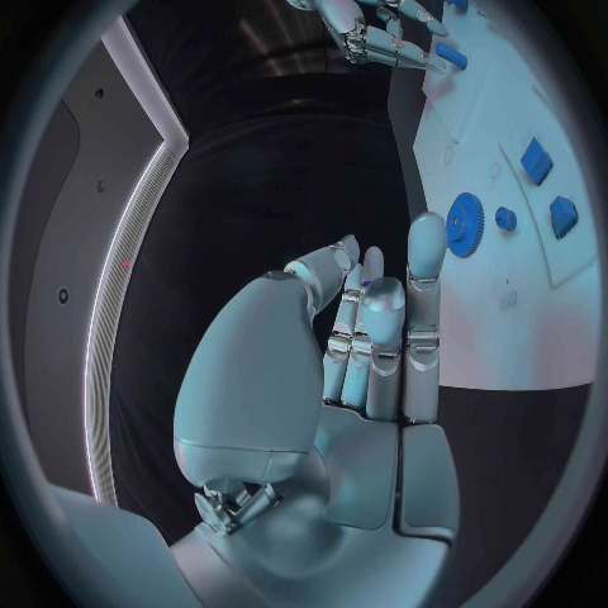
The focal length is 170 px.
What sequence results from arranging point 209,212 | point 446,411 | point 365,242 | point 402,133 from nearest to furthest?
1. point 446,411
2. point 402,133
3. point 365,242
4. point 209,212

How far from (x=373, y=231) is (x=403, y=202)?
0.210 m

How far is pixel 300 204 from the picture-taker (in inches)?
29.36

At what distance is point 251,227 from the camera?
0.767 m

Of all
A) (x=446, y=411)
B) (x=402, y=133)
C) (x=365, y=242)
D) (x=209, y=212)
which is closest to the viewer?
(x=446, y=411)

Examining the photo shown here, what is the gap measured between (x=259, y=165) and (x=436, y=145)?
0.924m

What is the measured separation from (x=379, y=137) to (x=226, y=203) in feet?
2.996

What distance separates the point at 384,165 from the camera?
0.721 metres

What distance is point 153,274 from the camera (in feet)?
2.762

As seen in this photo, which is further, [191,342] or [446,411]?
[191,342]

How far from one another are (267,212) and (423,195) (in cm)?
68.4

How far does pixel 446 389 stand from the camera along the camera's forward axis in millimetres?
173

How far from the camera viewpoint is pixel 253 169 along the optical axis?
0.843m

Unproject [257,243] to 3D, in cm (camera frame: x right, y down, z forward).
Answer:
(-22.0, -22.4, 74.3)

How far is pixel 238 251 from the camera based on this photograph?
0.754m

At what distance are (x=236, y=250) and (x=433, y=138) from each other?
78.5cm

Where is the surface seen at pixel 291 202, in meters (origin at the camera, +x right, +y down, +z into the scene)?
(-0.070, -0.390, 0.756)

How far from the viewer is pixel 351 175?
73.6 centimetres

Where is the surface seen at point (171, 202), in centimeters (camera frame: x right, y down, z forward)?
(-98.9, -60.9, 95.1)

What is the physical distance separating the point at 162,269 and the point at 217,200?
1.561ft

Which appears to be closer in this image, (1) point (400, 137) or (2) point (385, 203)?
(1) point (400, 137)

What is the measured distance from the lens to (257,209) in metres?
0.780
